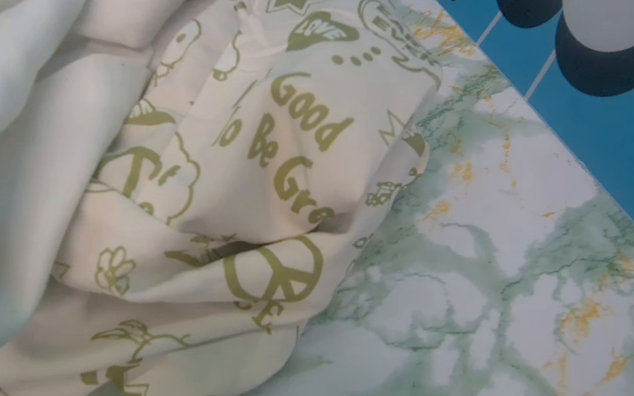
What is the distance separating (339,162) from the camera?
0.115 metres

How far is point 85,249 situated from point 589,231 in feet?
0.834

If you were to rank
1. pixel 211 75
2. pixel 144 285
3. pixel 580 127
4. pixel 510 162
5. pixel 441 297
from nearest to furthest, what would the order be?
1. pixel 144 285
2. pixel 211 75
3. pixel 441 297
4. pixel 510 162
5. pixel 580 127

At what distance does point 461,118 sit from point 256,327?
204 millimetres

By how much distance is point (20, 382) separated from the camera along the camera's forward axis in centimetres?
12.9

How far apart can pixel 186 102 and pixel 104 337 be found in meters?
0.081

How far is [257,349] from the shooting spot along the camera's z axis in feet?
0.479

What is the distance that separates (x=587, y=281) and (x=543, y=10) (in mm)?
214

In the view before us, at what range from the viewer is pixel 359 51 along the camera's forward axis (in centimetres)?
13.1

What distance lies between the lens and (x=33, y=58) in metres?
0.113

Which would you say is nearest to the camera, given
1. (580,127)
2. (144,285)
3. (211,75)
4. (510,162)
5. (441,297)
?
(144,285)

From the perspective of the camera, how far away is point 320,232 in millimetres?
130

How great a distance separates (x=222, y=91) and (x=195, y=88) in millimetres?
14

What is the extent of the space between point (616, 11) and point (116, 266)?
1.102 feet

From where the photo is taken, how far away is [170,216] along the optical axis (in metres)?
0.110

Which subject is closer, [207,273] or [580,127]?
[207,273]

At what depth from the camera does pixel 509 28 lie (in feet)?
1.177

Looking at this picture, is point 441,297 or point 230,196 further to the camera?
point 441,297

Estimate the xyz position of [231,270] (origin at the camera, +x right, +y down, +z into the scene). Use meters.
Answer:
(-0.027, 0.021, 0.119)

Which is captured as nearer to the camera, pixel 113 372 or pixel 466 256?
pixel 113 372

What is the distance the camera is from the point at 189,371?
0.137 metres

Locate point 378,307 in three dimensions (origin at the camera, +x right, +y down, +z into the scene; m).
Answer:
(0.030, 0.052, 0.199)

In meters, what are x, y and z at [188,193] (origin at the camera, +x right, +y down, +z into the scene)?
(-0.038, -0.001, 0.111)
